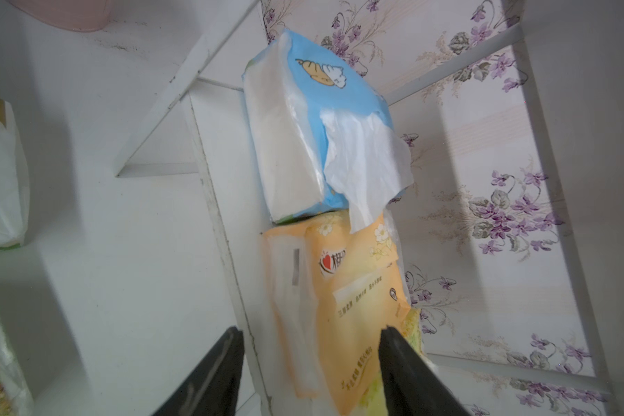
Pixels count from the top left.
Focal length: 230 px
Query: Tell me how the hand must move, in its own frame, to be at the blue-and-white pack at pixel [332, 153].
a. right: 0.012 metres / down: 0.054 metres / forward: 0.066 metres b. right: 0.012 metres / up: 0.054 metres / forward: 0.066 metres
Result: b
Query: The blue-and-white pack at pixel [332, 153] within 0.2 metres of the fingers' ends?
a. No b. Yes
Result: b
